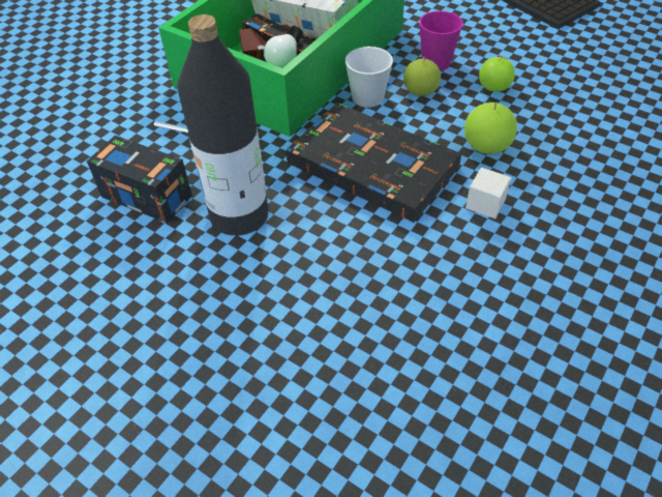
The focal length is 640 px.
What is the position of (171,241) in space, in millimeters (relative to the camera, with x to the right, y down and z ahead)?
(-229, -10, 914)

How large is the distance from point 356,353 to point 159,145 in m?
0.51

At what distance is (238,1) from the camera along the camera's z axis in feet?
3.89

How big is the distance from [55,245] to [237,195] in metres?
0.28

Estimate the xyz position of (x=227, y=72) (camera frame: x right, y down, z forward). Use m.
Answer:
(-0.120, -0.203, 0.736)

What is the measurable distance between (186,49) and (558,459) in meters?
0.83

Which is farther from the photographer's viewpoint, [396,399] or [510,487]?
[396,399]

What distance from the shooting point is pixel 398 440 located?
715mm

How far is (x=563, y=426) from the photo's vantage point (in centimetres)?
72.2

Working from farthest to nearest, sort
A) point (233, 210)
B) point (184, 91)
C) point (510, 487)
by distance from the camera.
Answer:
point (233, 210) → point (184, 91) → point (510, 487)

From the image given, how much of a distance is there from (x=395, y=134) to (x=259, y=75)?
0.23 meters

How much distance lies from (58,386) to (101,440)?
97 mm

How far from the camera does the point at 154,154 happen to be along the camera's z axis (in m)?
0.92

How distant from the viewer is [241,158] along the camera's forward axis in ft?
2.68

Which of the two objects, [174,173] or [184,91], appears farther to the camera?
[174,173]

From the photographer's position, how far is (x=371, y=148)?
0.99 metres

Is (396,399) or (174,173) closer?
(396,399)

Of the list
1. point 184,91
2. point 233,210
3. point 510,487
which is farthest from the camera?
point 233,210

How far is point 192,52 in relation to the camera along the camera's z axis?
72.5 cm

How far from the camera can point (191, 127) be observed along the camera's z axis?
783mm

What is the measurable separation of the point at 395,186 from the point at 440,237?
10.0 centimetres

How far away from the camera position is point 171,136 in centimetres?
106.6

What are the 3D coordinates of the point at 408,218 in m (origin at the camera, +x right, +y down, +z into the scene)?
(0.112, -0.043, 0.928)
